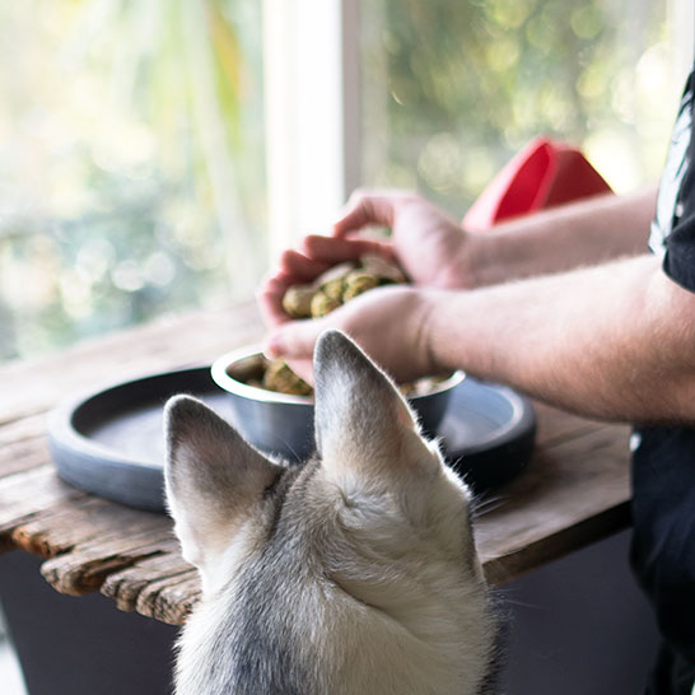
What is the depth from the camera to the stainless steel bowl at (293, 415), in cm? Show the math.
Opposite edges: (211, 377), (449, 404)
Actual size parallel to the image plane ≈ 26.1 cm
Size in the image = sqrt((449 - 211)^2 + (404 - 377)^2) = 240 px
Focal length ≈ 1170 px
Depth = focal length * actual size / size in the image = 1170 * 26.1 / 240 = 127.2 cm
